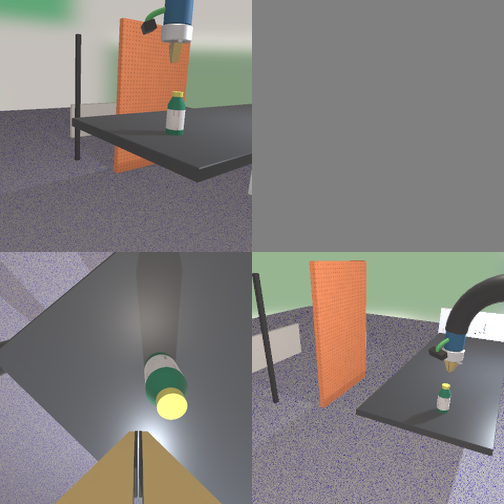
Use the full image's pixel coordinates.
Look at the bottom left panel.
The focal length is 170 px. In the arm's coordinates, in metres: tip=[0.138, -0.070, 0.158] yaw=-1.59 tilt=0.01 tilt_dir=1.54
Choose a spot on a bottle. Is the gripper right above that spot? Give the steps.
Bottle: at (165, 386)
Going straight down, the gripper lands at: (139, 351)
Gap right in the image ≈ 0.028 m
Gap up in the image ≈ -0.010 m
Image right, in the arm's axes = (cos(yaw), sin(yaw)) = (cos(-1.59), sin(-1.59)) = (-0.019, -1.000)
Image up, in the arm's axes = (-sin(yaw), cos(yaw)) = (1.000, -0.019)
Move = gap right * image right + gap up * image up = 0.028 * (-0.019, -1.000) + (-0.010) * (1.000, -0.019) = (-0.011, -0.028) m
Target = tip + move = (0.138, -0.070) + (-0.011, -0.028) = (0.127, -0.098) m
Length of the move = sqrt((-0.011)^2 + (-0.028)^2) = 0.030 m
Lined up (within 0.02 m)? 0.030 >= 0.02, so no
